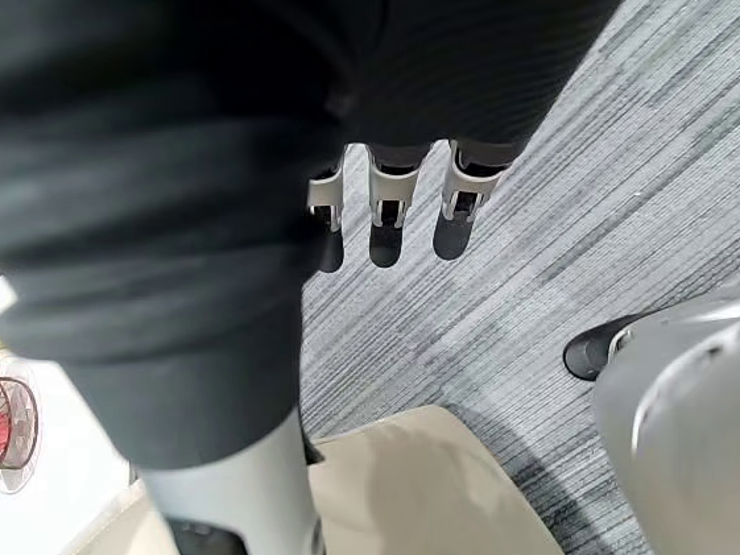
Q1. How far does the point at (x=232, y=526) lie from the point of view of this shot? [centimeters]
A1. 6.7 cm

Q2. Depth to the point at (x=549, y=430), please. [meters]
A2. 0.518 m

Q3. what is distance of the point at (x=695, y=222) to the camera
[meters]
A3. 0.487 m

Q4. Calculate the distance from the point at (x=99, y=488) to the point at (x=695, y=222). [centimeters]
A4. 79.0 cm

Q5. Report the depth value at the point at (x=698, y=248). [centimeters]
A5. 48.2 cm

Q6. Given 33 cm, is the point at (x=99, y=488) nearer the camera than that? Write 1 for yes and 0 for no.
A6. 0

